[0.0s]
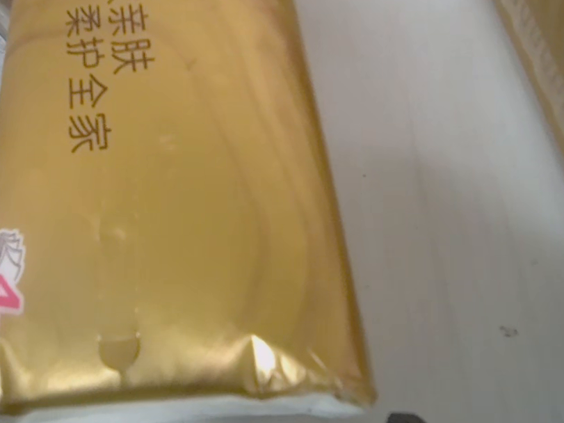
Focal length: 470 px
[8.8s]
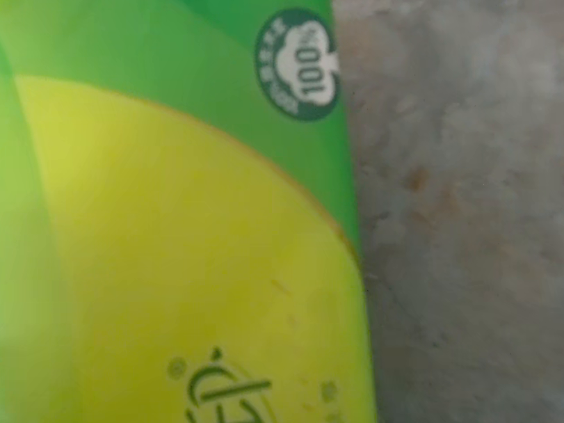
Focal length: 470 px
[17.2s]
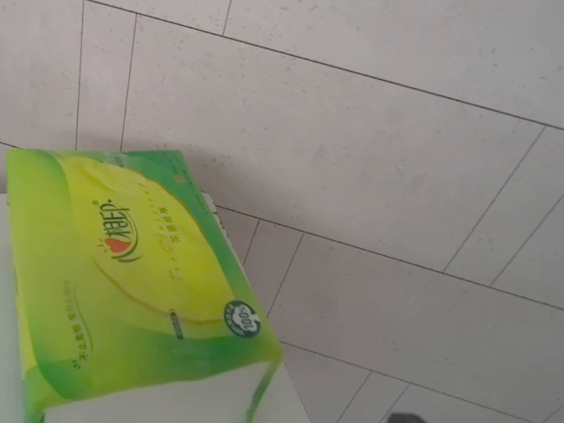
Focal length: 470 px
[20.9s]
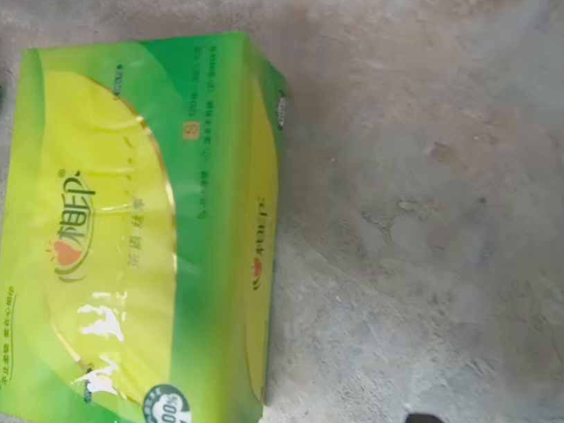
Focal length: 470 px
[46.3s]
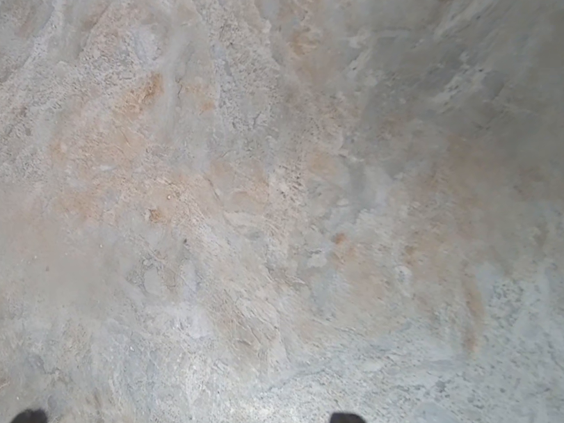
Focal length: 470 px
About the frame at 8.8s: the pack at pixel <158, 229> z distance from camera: 2.4 inches
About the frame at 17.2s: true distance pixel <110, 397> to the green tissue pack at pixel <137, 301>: 1.4 inches
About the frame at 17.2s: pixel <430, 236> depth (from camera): 15.3 inches
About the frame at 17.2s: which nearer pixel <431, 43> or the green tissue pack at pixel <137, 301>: the green tissue pack at pixel <137, 301>
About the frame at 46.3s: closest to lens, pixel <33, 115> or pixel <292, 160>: pixel <292, 160>
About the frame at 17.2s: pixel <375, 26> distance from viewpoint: 11.7 inches
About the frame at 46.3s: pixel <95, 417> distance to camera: 10.1 inches
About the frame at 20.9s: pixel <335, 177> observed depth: 8.2 inches
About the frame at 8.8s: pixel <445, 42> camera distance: 3.5 inches
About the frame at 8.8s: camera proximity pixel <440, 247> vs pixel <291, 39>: pixel <291, 39>
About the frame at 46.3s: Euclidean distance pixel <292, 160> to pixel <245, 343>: 3.2 inches
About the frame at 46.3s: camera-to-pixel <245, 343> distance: 8.7 inches
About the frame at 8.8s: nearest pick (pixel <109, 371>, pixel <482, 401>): pixel <109, 371>
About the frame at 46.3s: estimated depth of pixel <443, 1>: 7.2 inches
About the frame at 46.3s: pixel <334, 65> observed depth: 7.8 inches
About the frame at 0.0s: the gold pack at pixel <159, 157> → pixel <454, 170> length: 4.2 inches
